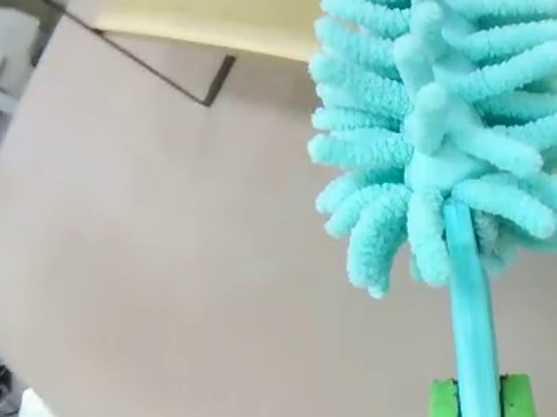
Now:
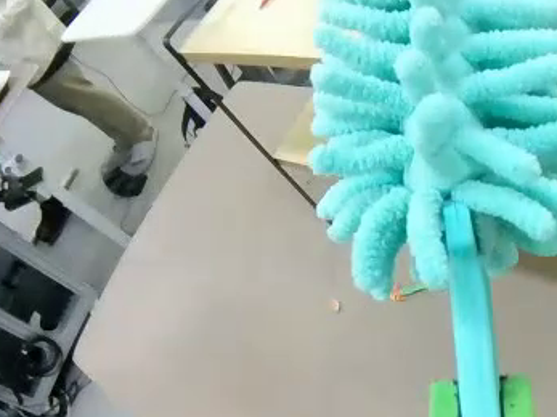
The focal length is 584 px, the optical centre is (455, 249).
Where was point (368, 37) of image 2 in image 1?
moved
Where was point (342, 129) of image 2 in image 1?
moved
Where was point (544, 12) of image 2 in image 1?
moved
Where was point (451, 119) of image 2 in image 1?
moved
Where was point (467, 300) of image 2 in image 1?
moved
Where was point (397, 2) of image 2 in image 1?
moved
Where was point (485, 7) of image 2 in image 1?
moved
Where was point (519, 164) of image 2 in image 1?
moved
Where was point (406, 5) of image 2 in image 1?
moved
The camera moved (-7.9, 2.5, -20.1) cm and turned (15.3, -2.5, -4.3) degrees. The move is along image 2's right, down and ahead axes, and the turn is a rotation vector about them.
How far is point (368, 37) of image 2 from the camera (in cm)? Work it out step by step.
Match in image 1: it moved, so can't triangulate
Depth by eye ≈ 13.1 cm
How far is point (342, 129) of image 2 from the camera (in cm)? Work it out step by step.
Match in image 1: it moved, so can't triangulate
Depth by eye ≈ 13.6 cm
